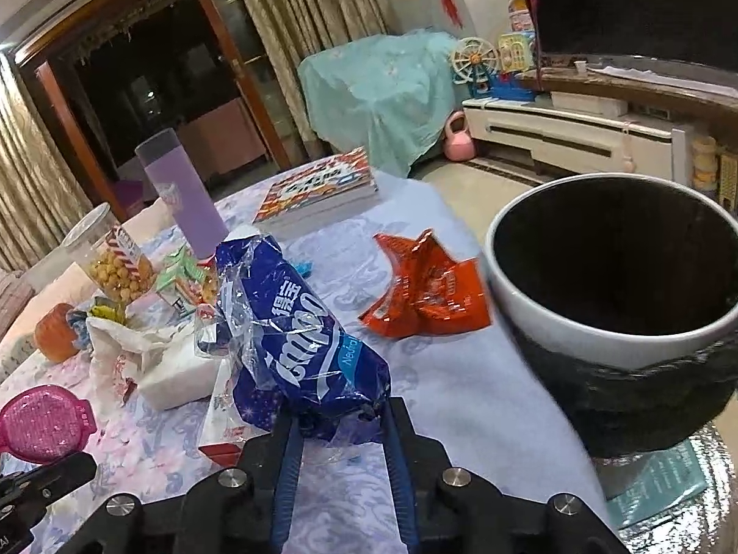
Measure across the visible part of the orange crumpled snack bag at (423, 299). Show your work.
Physical span ≈ 5.9 cm
Endpoints: (418, 236), (427, 335)
Span in pixels = √((427 − 418)² + (335 − 236)²) = 99 px
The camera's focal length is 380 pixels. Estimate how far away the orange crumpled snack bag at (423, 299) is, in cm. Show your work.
Depth = focal length × physical span / span in pixels = 380 × 5.9 / 99 = 22.6 cm
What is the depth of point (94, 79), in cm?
245.4
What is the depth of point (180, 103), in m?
2.926
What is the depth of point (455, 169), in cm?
174.5
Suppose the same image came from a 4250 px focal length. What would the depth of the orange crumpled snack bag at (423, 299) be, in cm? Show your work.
Depth = focal length × physical span / span in pixels = 4250 × 5.9 / 99 = 253.3 cm
